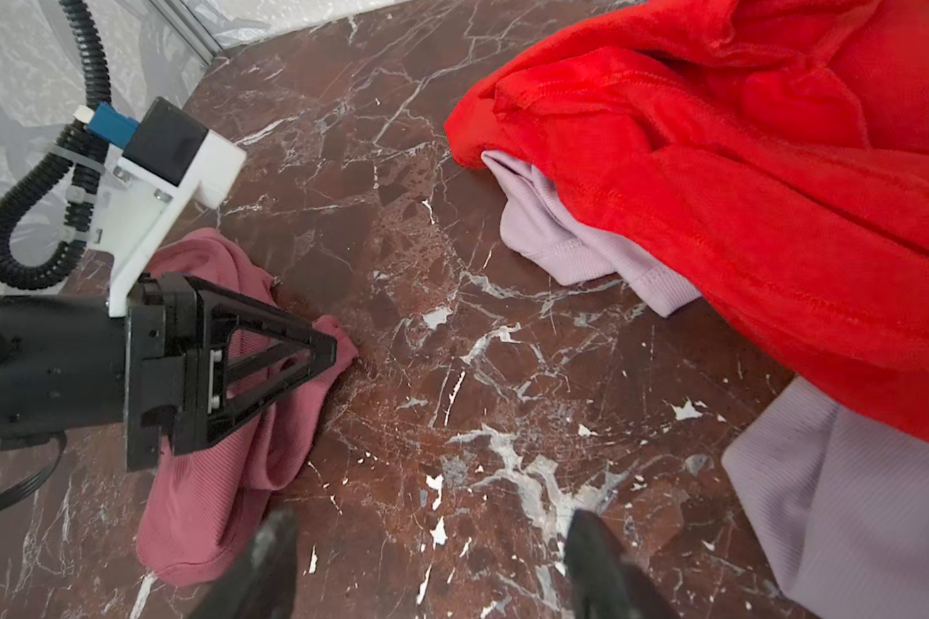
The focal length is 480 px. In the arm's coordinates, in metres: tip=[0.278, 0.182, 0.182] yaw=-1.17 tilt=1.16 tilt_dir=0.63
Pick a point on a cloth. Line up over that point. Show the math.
Cloth: at (218, 476)
Where the gripper would land: (591, 589)
Error right in the image ≈ -0.192 m
Error up in the image ≈ 0.055 m
Image right, in the arm's axes = (cos(yaw), sin(yaw)) = (cos(-1.17), sin(-1.17)) = (0.390, -0.921)
Image up, in the arm's axes = (-sin(yaw), cos(yaw)) = (0.921, 0.390)
Move = error right × image right + error up × image up = -0.192 × (0.390, -0.921) + 0.055 × (0.921, 0.390) = (-0.024, 0.198) m
Target = tip + move = (0.278, 0.182) + (-0.024, 0.198) = (0.254, 0.380) m
Distance to move = √((-0.024)² + 0.198²) = 0.199 m
Lined up to begin with (within 0.02 m)? 0.199 ≥ 0.02, so no
